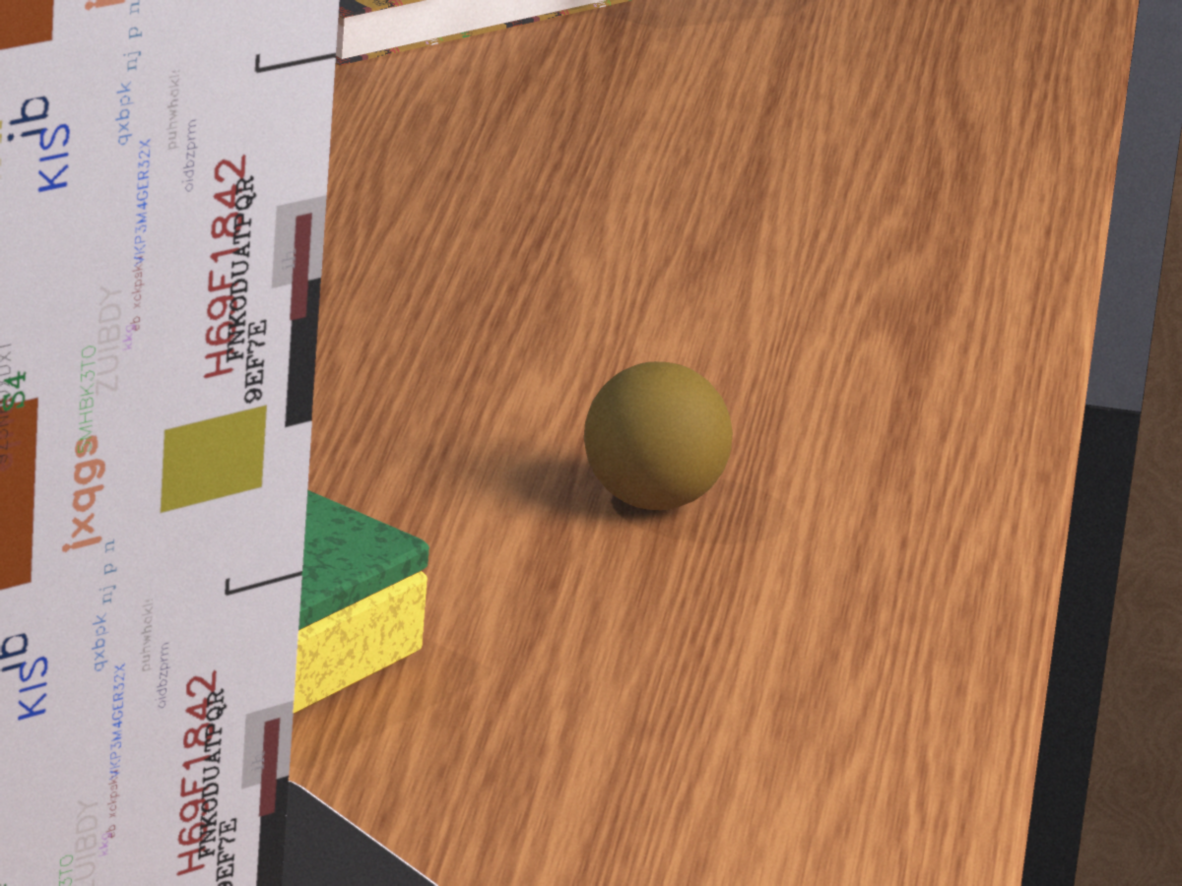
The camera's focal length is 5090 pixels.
Query: Need the closer of the surface at column 281, row 631 and the ball at column 658, row 435 to the camera.
Result: The surface at column 281, row 631 sits closer.
Query: Which has the larger depth value, the surface at column 195, row 728 or the surface at column 357, row 644?
Result: The more distant is the surface at column 357, row 644.
Query: Can you tell how far the surface at column 280, row 96 is from the camera?
Result: It's 70.6 centimetres away.
